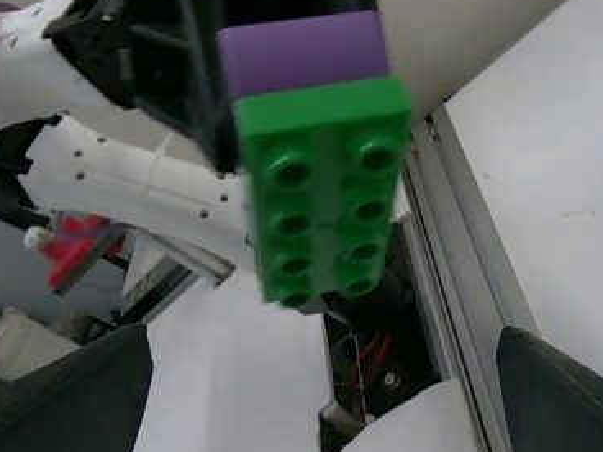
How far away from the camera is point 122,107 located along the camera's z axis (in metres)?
0.367

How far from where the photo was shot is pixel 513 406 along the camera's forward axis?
130 millimetres

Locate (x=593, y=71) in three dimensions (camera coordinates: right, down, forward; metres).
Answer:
(0.257, -0.136, 0.553)

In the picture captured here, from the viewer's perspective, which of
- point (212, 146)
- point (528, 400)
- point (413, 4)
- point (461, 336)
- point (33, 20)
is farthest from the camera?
point (413, 4)

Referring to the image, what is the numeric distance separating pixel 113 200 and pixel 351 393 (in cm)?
25.3

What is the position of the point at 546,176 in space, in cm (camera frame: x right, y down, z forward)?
(20.3, -4.2, 52.3)

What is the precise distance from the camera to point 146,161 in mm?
505

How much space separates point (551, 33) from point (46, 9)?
1.568 feet

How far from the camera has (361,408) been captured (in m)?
0.529

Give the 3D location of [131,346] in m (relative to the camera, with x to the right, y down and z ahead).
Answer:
(-0.036, 0.026, 0.140)

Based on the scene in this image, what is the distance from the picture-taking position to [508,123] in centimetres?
60.3

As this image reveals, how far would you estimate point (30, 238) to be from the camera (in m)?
1.452

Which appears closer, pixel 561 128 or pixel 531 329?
pixel 531 329

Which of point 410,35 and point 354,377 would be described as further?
point 410,35

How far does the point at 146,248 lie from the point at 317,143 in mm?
1154

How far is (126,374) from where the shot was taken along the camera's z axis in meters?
0.136

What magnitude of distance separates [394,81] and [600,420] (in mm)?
70

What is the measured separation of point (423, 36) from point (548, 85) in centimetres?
18.2

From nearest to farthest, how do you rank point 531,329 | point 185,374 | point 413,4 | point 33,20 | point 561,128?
point 33,20
point 531,329
point 561,128
point 413,4
point 185,374

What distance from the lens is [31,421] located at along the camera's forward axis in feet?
0.317

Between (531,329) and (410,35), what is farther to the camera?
(410,35)

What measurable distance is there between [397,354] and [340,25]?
0.425m

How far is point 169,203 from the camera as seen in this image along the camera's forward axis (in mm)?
494
